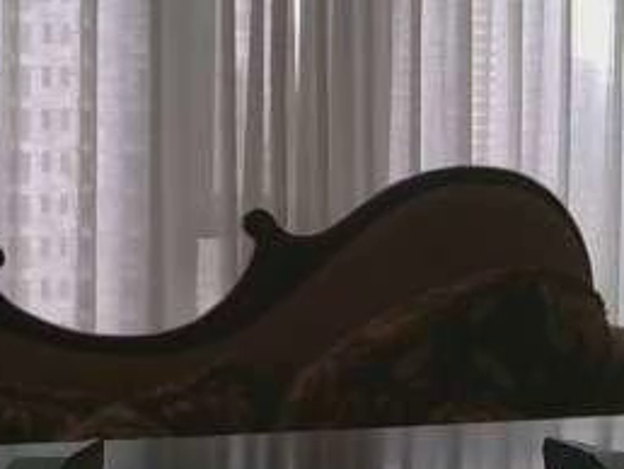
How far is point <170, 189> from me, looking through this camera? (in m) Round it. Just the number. 2.55
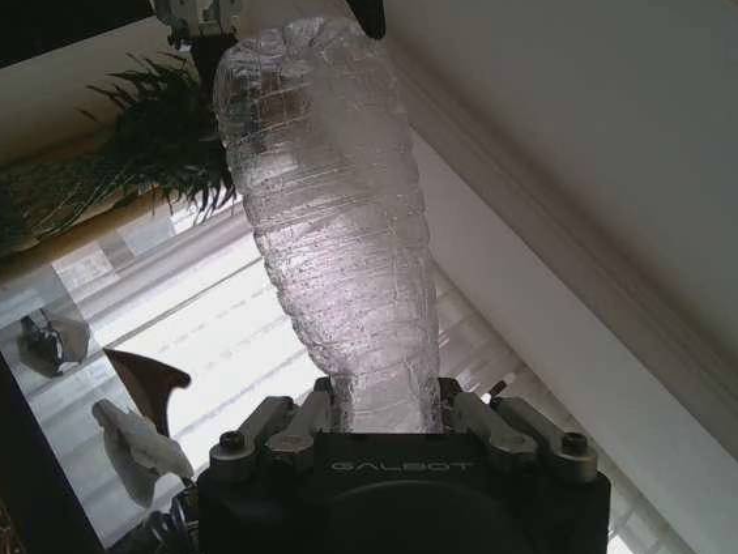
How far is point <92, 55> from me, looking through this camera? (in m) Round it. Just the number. 2.54
